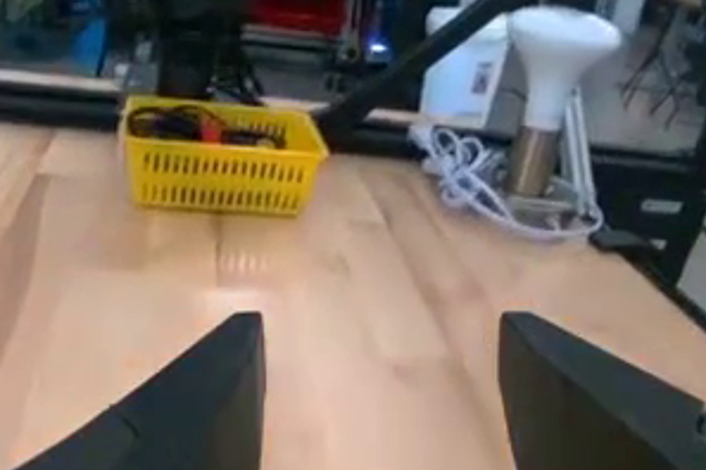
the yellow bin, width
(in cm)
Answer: 14.6cm
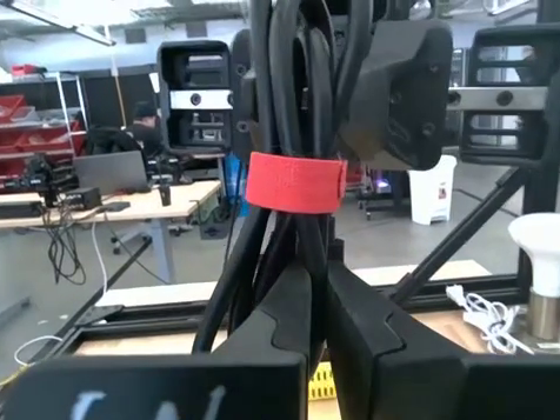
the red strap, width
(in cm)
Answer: 1.3cm
